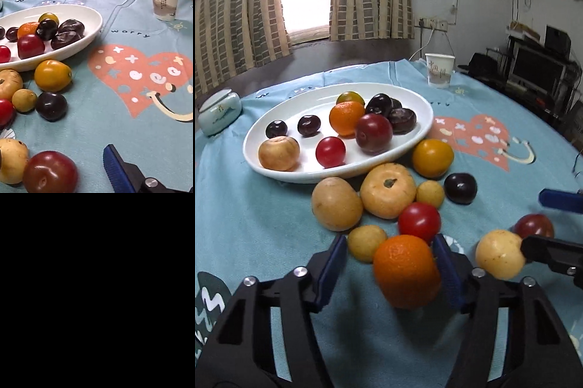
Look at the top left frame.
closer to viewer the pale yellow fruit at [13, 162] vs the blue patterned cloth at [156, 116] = pale yellow fruit
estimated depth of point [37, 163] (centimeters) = 10.8
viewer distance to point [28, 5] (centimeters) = 48.3
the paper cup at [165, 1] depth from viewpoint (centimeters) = 32.8
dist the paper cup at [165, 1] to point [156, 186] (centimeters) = 37.7
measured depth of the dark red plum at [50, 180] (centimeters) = 10.1
